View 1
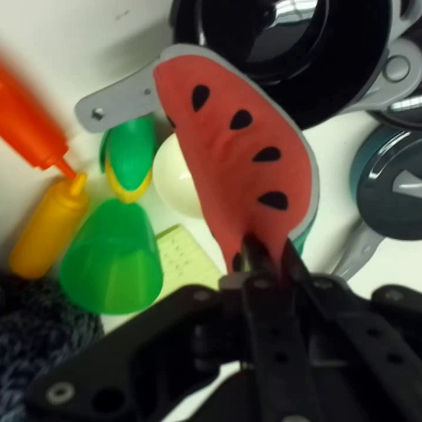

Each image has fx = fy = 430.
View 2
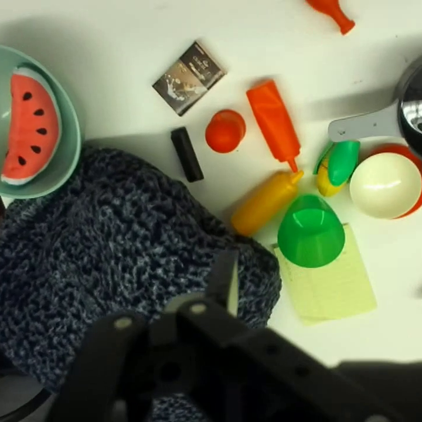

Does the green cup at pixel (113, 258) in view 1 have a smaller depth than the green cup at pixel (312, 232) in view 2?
Yes

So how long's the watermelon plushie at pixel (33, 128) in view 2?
11.3 cm

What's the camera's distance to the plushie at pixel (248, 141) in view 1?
18.2 cm

